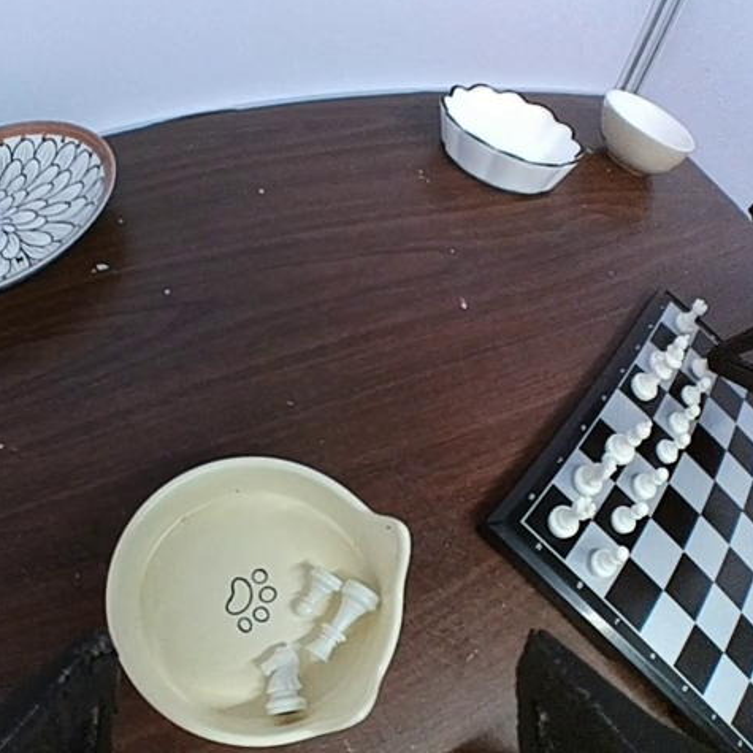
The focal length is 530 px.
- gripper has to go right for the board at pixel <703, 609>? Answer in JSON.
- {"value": true}
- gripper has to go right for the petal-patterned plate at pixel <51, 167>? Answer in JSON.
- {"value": false}
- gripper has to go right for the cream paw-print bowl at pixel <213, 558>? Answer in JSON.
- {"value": false}
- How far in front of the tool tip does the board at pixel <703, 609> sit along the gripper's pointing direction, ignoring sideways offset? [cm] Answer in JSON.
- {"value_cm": 10.1}
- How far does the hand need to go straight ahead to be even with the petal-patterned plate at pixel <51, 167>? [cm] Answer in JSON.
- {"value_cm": 35.4}
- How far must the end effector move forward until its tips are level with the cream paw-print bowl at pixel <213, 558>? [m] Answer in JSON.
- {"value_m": 0.123}
